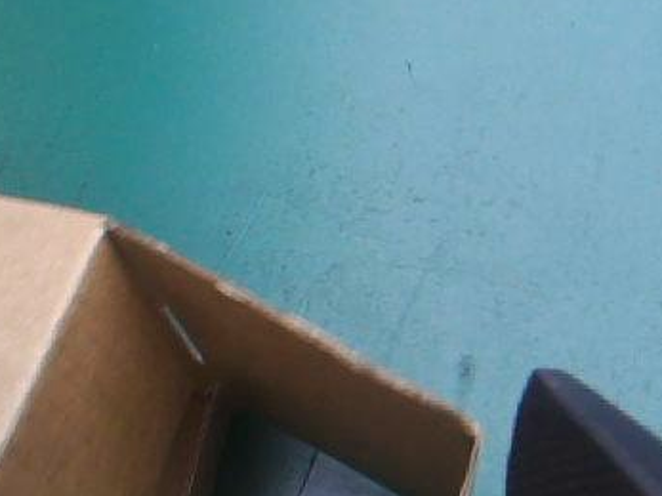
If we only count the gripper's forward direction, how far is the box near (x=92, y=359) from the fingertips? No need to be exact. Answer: 0.15 metres
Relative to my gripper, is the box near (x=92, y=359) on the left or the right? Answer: Left
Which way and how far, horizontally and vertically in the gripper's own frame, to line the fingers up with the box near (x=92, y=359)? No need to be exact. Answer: Left 0.04 metres; down 0.08 metres
